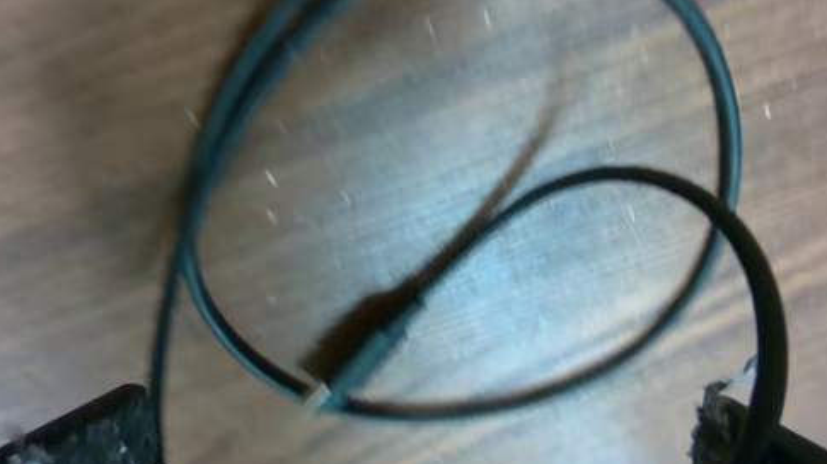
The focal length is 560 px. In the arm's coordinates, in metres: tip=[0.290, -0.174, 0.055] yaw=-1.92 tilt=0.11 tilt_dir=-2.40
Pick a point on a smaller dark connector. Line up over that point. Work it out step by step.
Smaller dark connector: at (348, 357)
Going straight down, the gripper lands at: (406, 234)
Error right in the picture ≈ -0.018 m
Error up in the picture ≈ -0.043 m
Picture right, in the arm's axes = (cos(yaw), sin(yaw)) = (cos(-1.92), sin(-1.92)) = (-0.342, -0.940)
Picture up, in the arm's axes = (-sin(yaw), cos(yaw)) = (0.940, -0.342)
Move = error right · picture right + error up · picture up = -0.018 · (-0.342, -0.940) + (-0.043) · (0.940, -0.342) = (-0.034, 0.032) m
Goal = tip + move = (0.290, -0.174) + (-0.034, 0.032) = (0.256, -0.142) m
Length of the move = √((-0.034)² + 0.032²) = 0.047 m
Already lined up (within 0.02 m)? 0.047 ≥ 0.02, so no
